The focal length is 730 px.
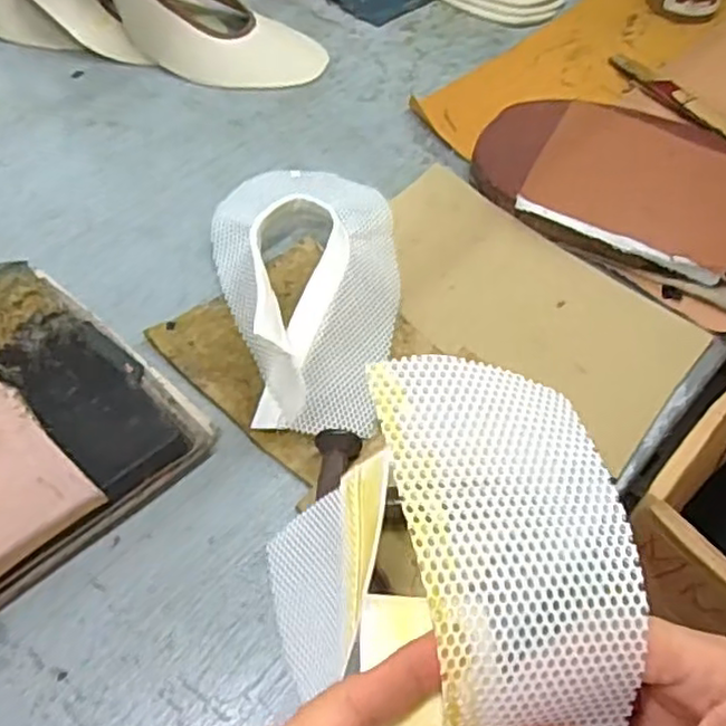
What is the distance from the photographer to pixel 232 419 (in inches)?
20.46

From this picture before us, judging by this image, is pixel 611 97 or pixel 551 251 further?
pixel 611 97

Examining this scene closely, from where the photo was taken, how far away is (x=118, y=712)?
0.410m

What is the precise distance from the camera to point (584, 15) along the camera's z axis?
90.1cm

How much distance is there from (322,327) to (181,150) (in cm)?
26.5

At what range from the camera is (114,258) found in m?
0.617

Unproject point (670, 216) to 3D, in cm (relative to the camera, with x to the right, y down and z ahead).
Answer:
(28.0, -13.3, 64.4)

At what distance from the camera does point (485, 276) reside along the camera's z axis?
2.006 ft

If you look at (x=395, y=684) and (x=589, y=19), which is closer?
(x=395, y=684)

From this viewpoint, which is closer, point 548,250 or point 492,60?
point 548,250

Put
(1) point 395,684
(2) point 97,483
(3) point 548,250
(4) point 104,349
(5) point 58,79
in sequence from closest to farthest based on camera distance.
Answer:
(1) point 395,684 < (2) point 97,483 < (4) point 104,349 < (3) point 548,250 < (5) point 58,79

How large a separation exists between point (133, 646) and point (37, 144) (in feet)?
1.574

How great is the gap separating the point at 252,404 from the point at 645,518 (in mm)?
281

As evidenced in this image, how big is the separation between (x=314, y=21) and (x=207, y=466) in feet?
1.898

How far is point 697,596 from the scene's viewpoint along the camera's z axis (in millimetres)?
463

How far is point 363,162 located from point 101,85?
0.281 metres

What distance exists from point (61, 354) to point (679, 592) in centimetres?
44.4

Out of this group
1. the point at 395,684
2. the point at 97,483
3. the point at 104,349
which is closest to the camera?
the point at 395,684

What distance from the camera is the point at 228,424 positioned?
518 millimetres

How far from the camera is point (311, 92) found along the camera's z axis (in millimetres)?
769

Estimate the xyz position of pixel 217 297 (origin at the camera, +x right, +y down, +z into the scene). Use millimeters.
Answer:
(-111, -50, 581)

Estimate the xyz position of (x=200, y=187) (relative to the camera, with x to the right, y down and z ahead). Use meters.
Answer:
(-0.142, -0.156, 0.670)

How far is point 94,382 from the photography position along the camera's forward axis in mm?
495
